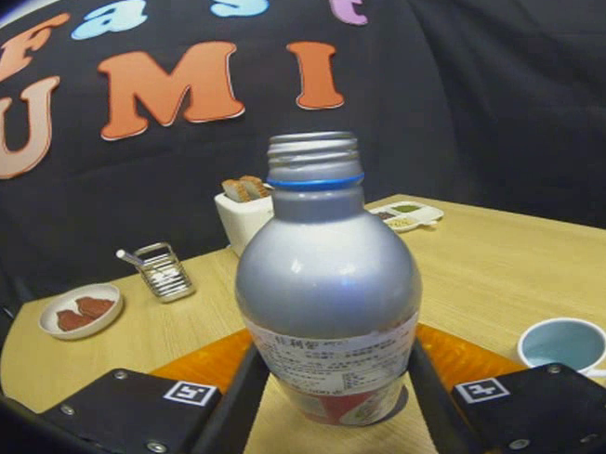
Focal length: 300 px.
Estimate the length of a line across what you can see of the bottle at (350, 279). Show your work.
True size ≈ 5.8 cm
Opposite edges: (240, 263), (420, 290)
Size in pixels = √((420 - 240)² + (290 - 263)²) = 182 px
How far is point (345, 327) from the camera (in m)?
0.081
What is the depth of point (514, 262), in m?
0.410
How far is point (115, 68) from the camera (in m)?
0.475
